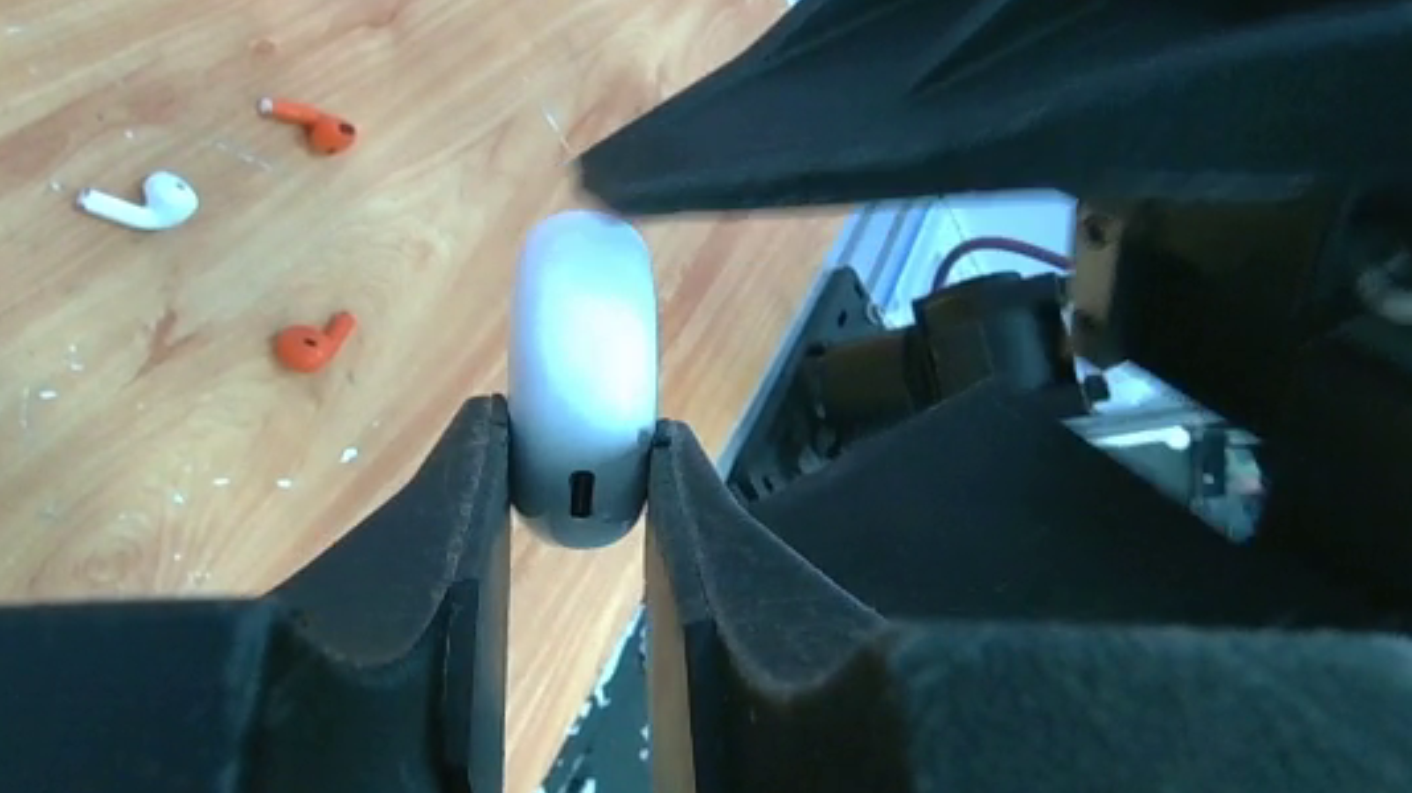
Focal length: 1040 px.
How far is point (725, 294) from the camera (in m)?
0.539
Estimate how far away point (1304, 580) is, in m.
0.151
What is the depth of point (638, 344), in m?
0.134
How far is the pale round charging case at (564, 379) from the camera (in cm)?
13.2
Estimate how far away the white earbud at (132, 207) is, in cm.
29.3
